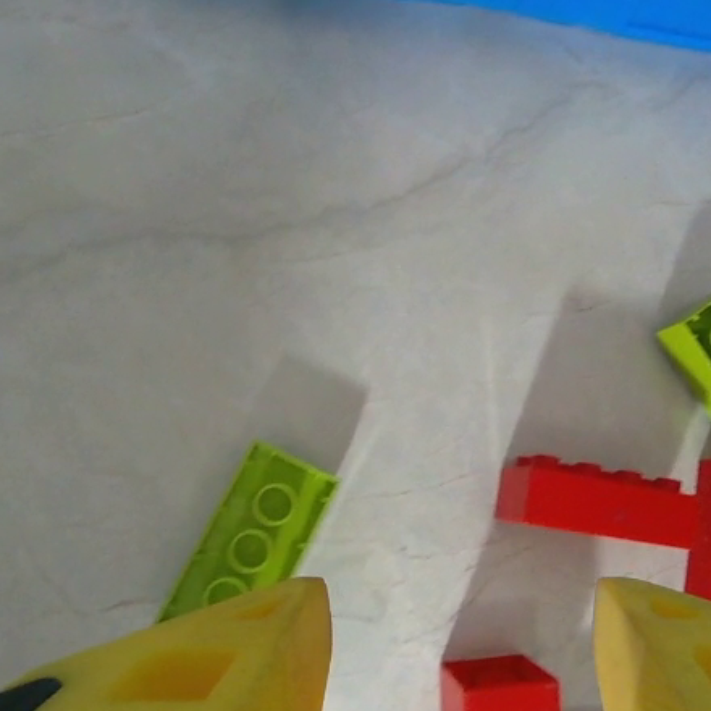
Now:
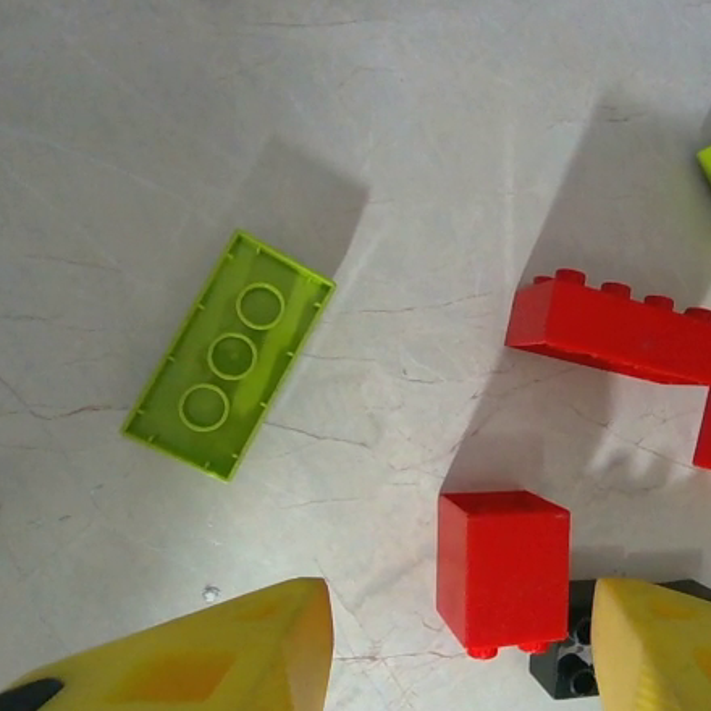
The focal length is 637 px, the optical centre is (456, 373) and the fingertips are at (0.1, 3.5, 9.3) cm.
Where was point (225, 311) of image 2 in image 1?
[244, 510]
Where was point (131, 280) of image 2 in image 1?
[165, 485]
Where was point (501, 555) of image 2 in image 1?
out of view
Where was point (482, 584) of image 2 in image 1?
out of view
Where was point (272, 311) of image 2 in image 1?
[284, 508]
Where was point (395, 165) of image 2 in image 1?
[389, 367]
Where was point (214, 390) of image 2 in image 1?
[234, 582]
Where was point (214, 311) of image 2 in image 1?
[235, 511]
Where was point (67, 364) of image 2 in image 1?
[107, 564]
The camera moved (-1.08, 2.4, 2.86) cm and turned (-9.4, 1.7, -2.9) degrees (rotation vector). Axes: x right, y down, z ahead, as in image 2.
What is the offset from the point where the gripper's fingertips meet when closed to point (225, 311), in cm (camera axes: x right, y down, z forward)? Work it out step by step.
Match in image 1: (244, 510)
Lens distortion: small
Corrected for the turn = (244, 510) rotated by (9.4, -1.7, 2.9) degrees = (223, 393)
Disparity in y = 393 - 311 = 82 px
Pixels from centre = 393 - 373 = 20 px
Depth = (focal length * move down - pixels from centre * move ahead) / disparity = (637 * 2.4 - 20 * 2.86) / 82 = (1528.8 - 57.2) / 82 = 1471.6 / 82 = 17.9 cm
Right of the camera = (x - centre x) * depth / focal length = (225 - 456) * 17.9 / 637 = -6.5 cm
Down from the camera = (y - centre y) * depth / focal length = (311 - 373) * 17.9 / 637 = -1.7 cm
Offset = (right, down, depth) - fingertips = (-6.5, -1.7, 17.9) - (0.1, 3.5, 9.3) = (-6.6, -5.2, 8.6) cm
Between the fingers? no
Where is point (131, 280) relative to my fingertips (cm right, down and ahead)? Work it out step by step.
Match in image 1: (165, 485)
Lens distortion: small
Corrected for the turn = (165, 485) rotated by (9.4, -1.7, 2.9) degrees = (143, 365)
Disparity in y = 365 - 280 = 85 px
Pixels from centre = 365 - 373 = -8 px
Depth = (focal length * move down - pixels from centre * move ahead) / disparity = (637 * 2.4 - (-8) * 2.86) / 85 = (1528.8 - (-22.88)) / 85 = 1551.68 / 85 = 18.3 cm
Right of the camera = (x - centre x) * depth / focal length = (131 - 456) * 18.3 / 637 = -9.3 cm
Down from the camera = (y - centre y) * depth / focal length = (280 - 373) * 18.3 / 637 = -2.7 cm
Offset = (right, down, depth) - fingertips = (-9.3, -2.7, 18.3) - (0.1, 3.5, 9.3) = (-9.4, -6.2, 9.0) cm
Between the fingers? no
